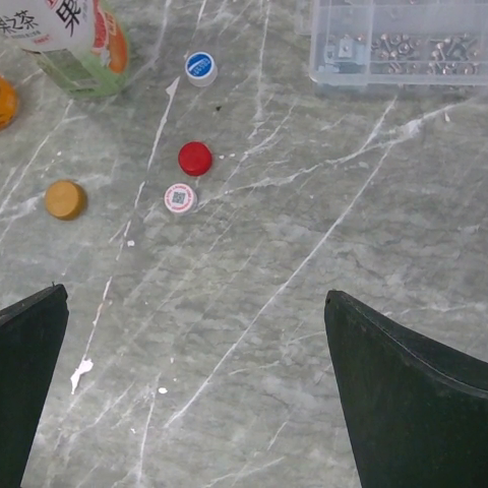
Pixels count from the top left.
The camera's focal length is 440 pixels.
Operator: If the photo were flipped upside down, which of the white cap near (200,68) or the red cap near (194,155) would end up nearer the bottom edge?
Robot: The white cap
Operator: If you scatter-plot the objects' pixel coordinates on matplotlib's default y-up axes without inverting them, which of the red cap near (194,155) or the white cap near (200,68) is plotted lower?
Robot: The white cap
